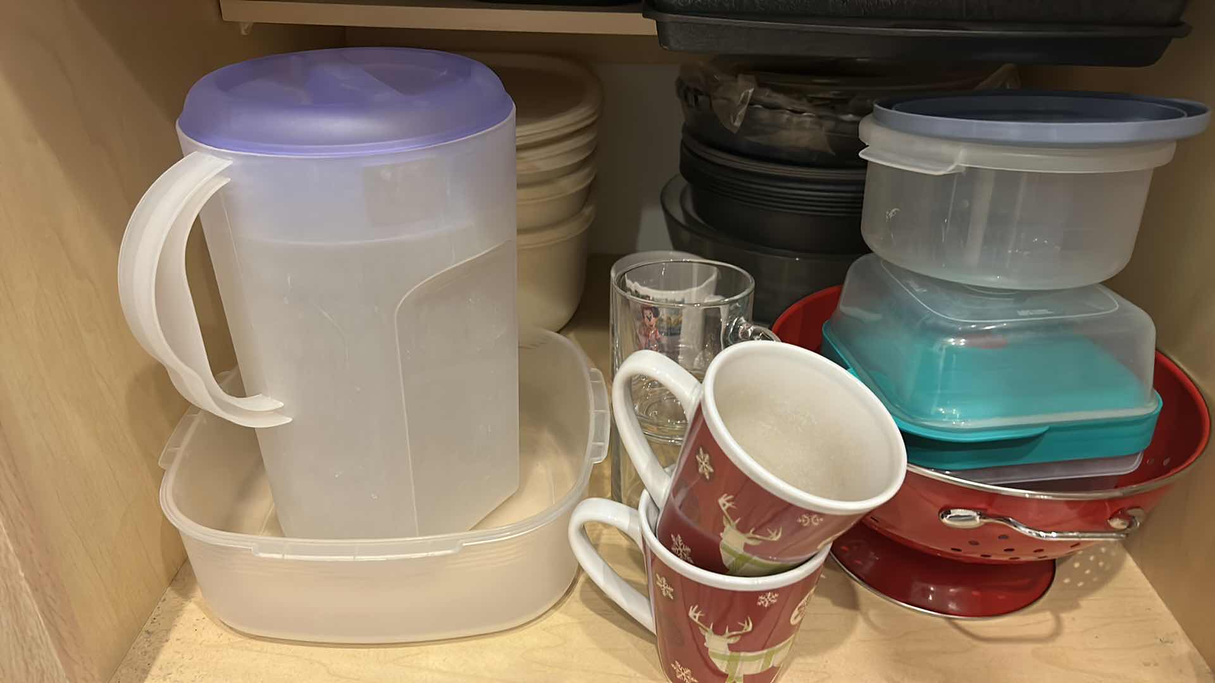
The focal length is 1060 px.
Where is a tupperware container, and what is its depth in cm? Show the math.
Pixel: (348, 281)
Endpoints: (297, 55), (402, 532)
Apparent span = √((402 − 297)² + (532 − 55)²) = 488 px
Real span ≈ 22.6 cm
Distance from the camera = focal length × real span / apparent span = 1060 × 22.6 / 488 = 49.1 cm
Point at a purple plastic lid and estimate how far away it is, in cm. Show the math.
Pixel: (343, 101)
Endpoints: (182, 110), (505, 93)
Apparent span = √((505 − 182)² + (110 − 93)²) = 323 px
Real span ≈ 14.4 cm
Distance from the camera = focal length × real span / apparent span = 1060 × 14.4 / 323 = 47.3 cm
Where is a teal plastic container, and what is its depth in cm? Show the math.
Pixel: (998, 367)
Endpoints: (822, 331), (1160, 403)
Apparent span = √((1160 − 822)² + (403 − 331)²) = 346 px
Real span ≈ 17.3 cm
Distance from the camera = focal length × real span / apparent span = 1060 × 17.3 / 346 = 53.0 cm
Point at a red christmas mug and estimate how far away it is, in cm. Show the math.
Pixel: (778, 463)
Endpoints: (624, 449), (904, 461)
Apparent span = √((904 − 624)² + (461 − 449)²) = 280 px
Real span ≈ 12.2 cm
Distance from the camera = focal length × real span / apparent span = 1060 × 12.2 / 280 = 46.2 cm
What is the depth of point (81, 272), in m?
0.51
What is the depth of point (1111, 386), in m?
0.53
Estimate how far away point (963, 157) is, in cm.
50.4
